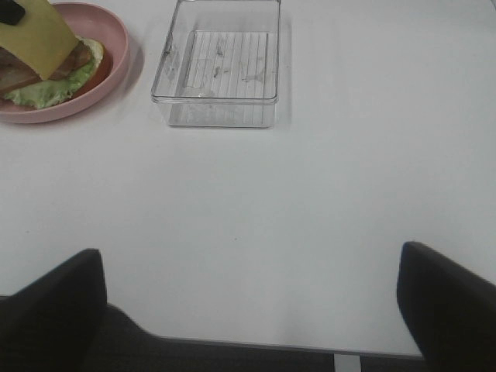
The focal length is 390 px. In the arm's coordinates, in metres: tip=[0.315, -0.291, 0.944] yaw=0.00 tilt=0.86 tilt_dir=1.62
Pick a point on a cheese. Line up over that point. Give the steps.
Cheese: pixel (42, 40)
Going straight down, the gripper lands at: (256, 338)
Gap right in the image ≈ -0.228 m
Gap up in the image ≈ 0.297 m
Image right, in the arm's axes = (cos(yaw), sin(yaw)) = (cos(0.00), sin(0.00)) = (1.000, 0.000)
Image up, in the arm's axes = (-sin(yaw), cos(yaw)) = (0.000, 1.000)
Move = gap right * image right + gap up * image up = -0.228 * (1.000, 0.000) + 0.297 * (0.000, 1.000) = (-0.228, 0.297) m
Target = tip + move = (0.315, -0.291) + (-0.228, 0.297) = (0.087, 0.006) m
Length of the move = sqrt((-0.228)^2 + 0.297^2) = 0.374 m
Lined up already (within 0.02 m)? 0.374 >= 0.02, so no
